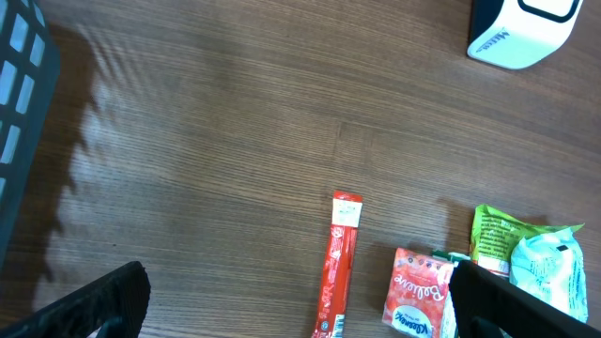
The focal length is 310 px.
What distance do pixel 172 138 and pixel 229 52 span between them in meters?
0.102

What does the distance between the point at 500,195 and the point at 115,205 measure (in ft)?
1.327

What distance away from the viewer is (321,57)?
32.2 cm

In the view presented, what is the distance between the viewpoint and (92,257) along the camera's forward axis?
25.7 centimetres

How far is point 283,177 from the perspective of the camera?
300mm

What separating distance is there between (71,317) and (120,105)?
255mm

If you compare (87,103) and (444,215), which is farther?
(444,215)

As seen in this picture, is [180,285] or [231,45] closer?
[180,285]

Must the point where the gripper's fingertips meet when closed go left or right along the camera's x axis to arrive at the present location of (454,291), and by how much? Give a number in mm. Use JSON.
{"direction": "right", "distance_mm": 48}

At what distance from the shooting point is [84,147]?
26.5 centimetres

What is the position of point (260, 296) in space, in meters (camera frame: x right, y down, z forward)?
(-0.038, 0.117, 0.283)

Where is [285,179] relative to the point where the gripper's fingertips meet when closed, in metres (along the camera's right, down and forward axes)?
(-0.015, -0.024, 0.205)

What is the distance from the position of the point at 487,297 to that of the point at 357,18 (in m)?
0.328

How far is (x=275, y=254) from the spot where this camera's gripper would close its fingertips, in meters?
0.202

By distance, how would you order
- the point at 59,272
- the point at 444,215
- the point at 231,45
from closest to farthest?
the point at 59,272 < the point at 231,45 < the point at 444,215

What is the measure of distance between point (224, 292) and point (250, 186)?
9.9cm

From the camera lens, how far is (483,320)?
0.081m

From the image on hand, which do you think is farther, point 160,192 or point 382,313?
point 382,313

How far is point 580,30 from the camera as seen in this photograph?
1.337 feet

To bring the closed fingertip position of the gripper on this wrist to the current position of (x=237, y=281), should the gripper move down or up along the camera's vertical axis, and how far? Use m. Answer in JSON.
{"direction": "down", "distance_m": 0.069}

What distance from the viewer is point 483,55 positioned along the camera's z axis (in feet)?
1.150

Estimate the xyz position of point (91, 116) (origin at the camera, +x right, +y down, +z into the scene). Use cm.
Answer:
(-18.7, -4.7, 26.8)

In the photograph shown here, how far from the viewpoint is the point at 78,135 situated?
0.867 ft

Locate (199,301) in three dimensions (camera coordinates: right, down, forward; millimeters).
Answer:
(-91, 118, 272)

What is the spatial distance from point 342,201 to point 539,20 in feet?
0.903

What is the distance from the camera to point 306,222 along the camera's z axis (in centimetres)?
30.0

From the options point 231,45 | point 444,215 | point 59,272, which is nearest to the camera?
point 59,272
